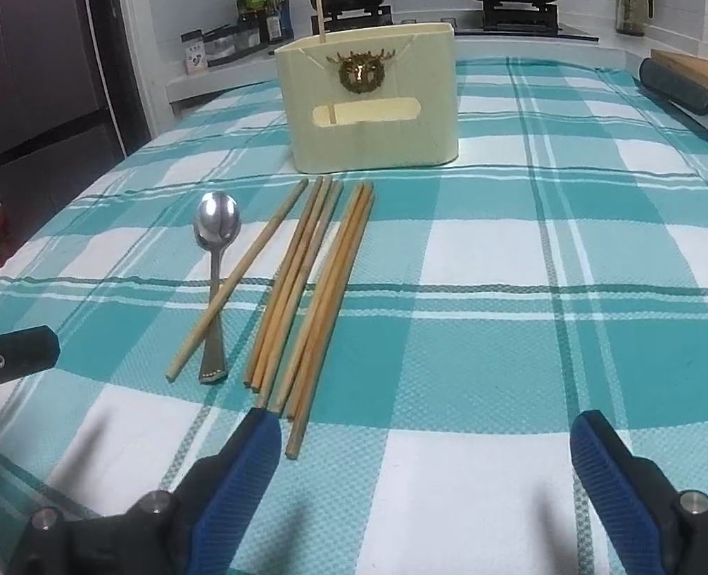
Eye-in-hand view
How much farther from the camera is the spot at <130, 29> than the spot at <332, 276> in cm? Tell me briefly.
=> by 49.9 cm
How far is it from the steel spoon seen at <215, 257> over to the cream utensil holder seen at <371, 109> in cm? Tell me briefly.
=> Somewhere around 18.4 cm.
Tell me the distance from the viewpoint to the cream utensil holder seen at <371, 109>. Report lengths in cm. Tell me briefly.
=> 36.0 cm, roughly.
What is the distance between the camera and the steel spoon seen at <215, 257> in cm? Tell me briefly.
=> That's 31.5 cm.
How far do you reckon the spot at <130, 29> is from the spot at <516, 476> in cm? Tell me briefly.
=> Close to 108.0 cm.
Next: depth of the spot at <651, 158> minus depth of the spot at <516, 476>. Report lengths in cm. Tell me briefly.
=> It's 20.0 cm farther away.
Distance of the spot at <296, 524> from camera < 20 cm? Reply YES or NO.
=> YES
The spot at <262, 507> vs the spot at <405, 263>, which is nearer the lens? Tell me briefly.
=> That's the spot at <262, 507>.
